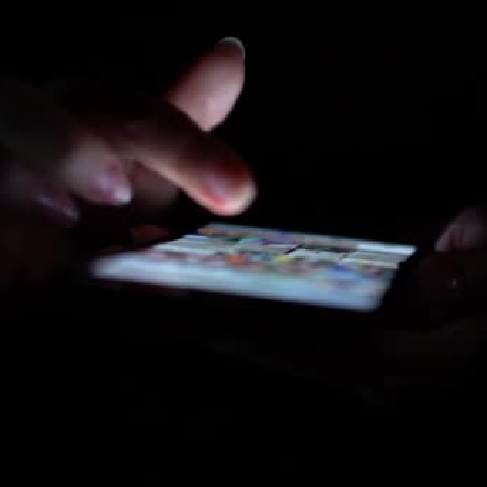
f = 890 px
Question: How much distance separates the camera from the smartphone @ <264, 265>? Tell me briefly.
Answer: Somewhere near 0.365 m.

